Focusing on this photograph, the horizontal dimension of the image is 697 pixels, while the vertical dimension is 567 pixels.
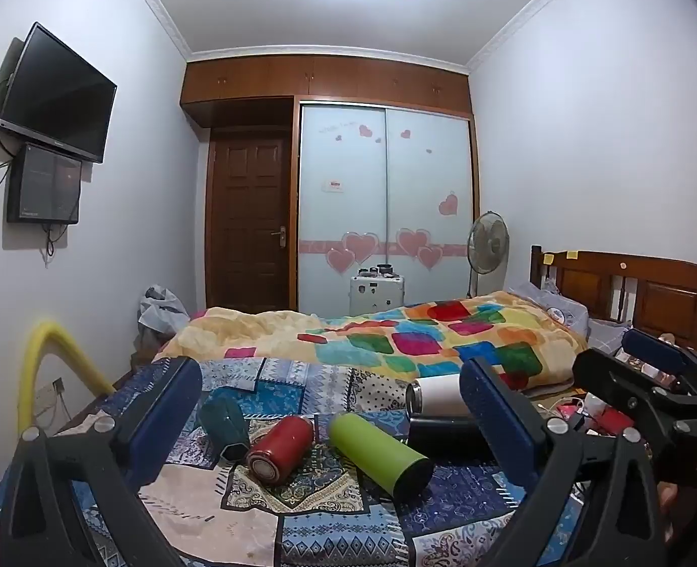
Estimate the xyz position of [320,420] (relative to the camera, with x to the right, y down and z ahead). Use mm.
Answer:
(-47, 246, 514)

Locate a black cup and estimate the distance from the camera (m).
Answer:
[442, 433], 0.391 m

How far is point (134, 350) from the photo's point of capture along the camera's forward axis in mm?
1543

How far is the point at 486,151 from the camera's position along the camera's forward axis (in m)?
2.182

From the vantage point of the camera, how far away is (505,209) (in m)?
2.016

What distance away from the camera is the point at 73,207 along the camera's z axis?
891 millimetres

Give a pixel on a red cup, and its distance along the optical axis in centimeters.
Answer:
[280,450], 34.9 centimeters

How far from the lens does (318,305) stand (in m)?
2.372

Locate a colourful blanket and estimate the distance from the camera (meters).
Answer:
(381,339), 1.007 meters

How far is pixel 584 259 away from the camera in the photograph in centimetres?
124.5

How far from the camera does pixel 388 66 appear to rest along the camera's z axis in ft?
6.951

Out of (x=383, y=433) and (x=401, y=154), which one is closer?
(x=383, y=433)

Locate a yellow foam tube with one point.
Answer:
(29, 365)

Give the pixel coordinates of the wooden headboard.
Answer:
(643, 288)

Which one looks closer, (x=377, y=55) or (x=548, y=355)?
(x=548, y=355)

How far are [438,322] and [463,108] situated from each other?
2059 millimetres

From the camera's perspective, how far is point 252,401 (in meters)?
0.669

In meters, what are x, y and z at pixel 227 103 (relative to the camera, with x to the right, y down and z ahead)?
(-0.987, -1.479, 2.102)

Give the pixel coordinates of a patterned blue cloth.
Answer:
(321,541)

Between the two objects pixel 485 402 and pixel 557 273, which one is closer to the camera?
pixel 485 402

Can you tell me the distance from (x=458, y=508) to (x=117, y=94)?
207.8cm

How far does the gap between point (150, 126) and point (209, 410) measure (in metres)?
2.054

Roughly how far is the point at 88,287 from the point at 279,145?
216.1 centimetres
